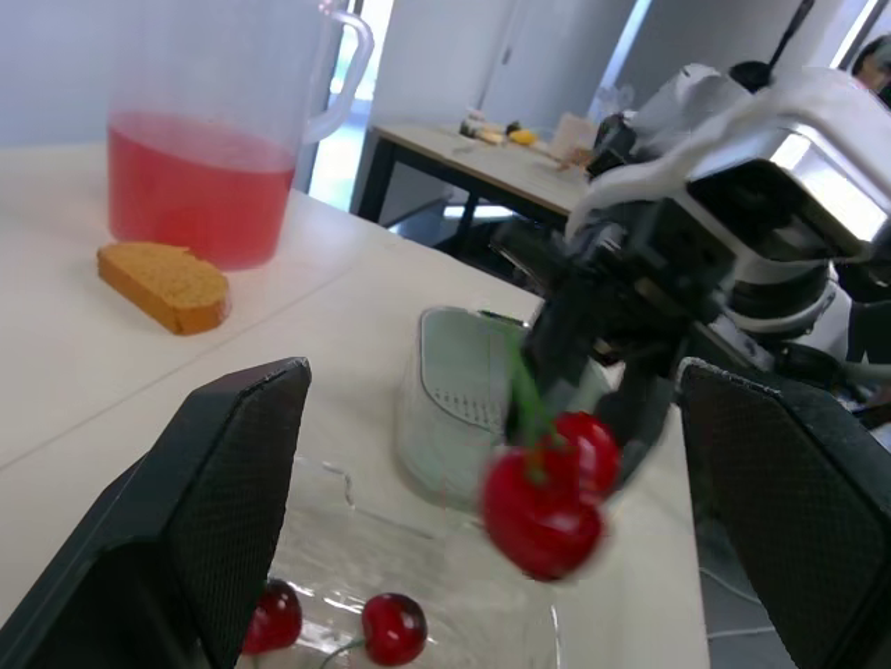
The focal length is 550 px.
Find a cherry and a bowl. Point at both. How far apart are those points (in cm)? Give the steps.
Cherry: at (546, 523), depth ≈ 12.7 cm
Bowl: at (341, 554), depth ≈ 30.2 cm
Gap in the image plane ≈ 11.2 cm
Depth gap = 30.2 − 12.7 = 17.5 cm
Distance = √(gap in the image plane² + depth gap²) = √(11.2² + 17.5²) = 20.8 cm
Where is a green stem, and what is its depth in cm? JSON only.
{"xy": [357, 641], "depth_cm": 26.3}
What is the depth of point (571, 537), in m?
0.127
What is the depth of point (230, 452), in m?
0.067
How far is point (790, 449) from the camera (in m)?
0.069
